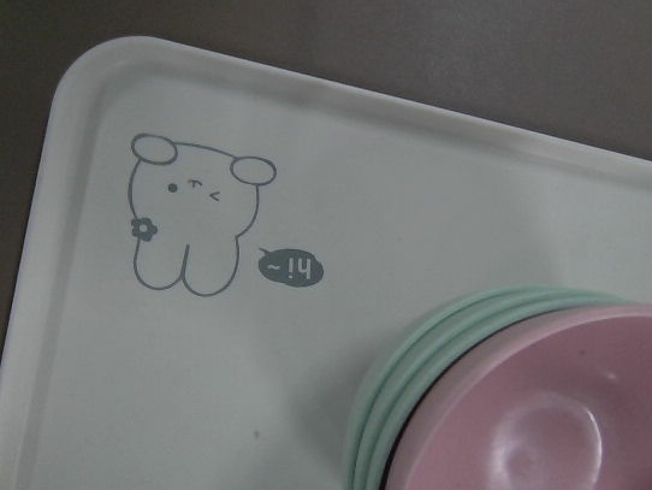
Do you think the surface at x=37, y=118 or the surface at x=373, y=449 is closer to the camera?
That would be the surface at x=373, y=449.
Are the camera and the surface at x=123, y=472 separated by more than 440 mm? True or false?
false
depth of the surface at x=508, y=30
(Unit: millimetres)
I'd say 255 mm.
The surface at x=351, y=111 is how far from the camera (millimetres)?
It's roughly 242 mm from the lens.
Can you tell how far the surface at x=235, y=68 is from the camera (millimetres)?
The camera is 233 mm from the surface at x=235, y=68.
